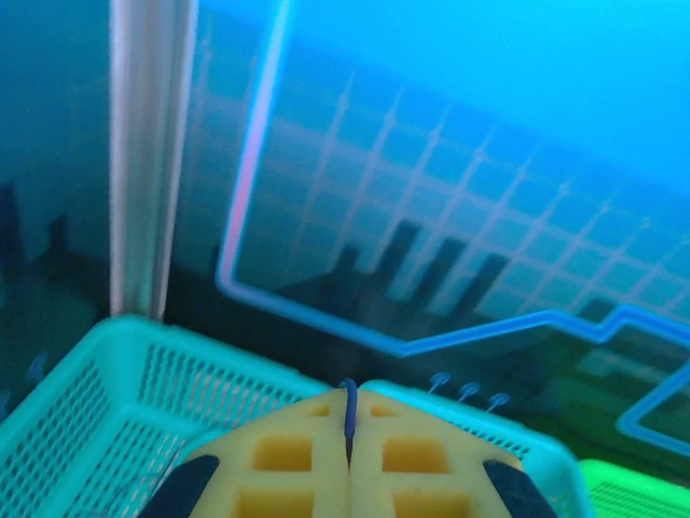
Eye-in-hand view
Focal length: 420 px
point (521, 215) depth estimate (millimeters) = 349
camera range to point (317, 59) (millimeters) = 303
distance between point (317, 59) and point (672, 18) (millimeters) = 229
measured distance point (70, 215) to point (205, 148) (millimeters) = 115
point (205, 148) depth (millimeters) = 356
more distant: point (70, 215) or point (672, 18) = point (70, 215)
point (59, 453)/point (414, 69) farther from lens = point (59, 453)
3D dist point (414, 69) to point (59, 453) (millimeters) = 439
